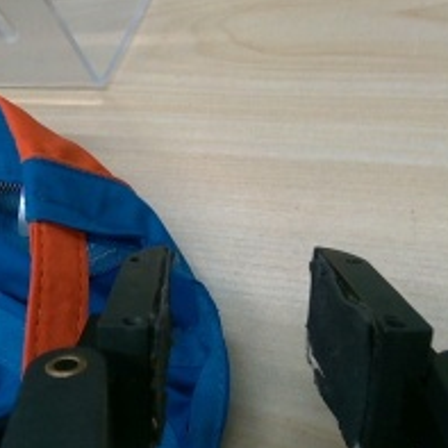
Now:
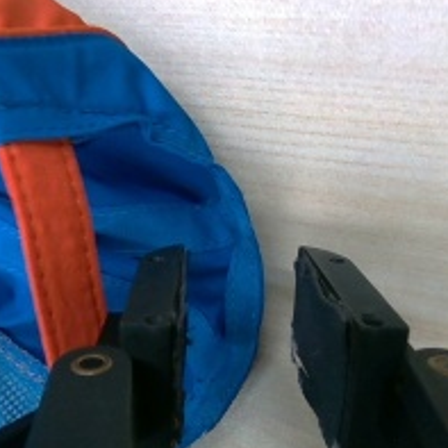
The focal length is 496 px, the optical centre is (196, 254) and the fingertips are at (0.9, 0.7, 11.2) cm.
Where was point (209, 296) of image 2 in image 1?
[178, 405]
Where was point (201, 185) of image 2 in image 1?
[182, 310]
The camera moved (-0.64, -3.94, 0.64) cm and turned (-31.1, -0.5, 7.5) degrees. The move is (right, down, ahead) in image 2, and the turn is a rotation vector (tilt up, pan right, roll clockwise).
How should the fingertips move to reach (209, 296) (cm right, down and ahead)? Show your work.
In image 1: (178, 405)
Lens distortion: small
Without the rotation = (178, 405) rotated by (31.1, 0.5, -7.5) degrees = (184, 130)
Shift in y = 130 - 296 = -166 px
Pixels from centre = 130 - 254 = -124 px
Depth = (focal length * move down - pixels from centre * move ahead) / shift = (496 * (-3.94) - (-124) * 0.64) / (-166) = (-1954.24 - (-79.36)) / (-166) = -1874.88 / (-166) = 11.3 cm
Right of the camera = (x - centre x) * depth / focal length = (209 - 196) * 11.3 / 496 = 0.3 cm
Down from the camera = (y - centre y) * depth / focal length = (296 - 254) * 11.3 / 496 = 1.0 cm
From the fingertips = (right, down, depth) - fingertips = (0.3, 1.0, 11.3) - (0.9, 0.7, 11.2) = (-0.6, 0.3, 0.1) cm
Would closing now pinch that exact spot? yes
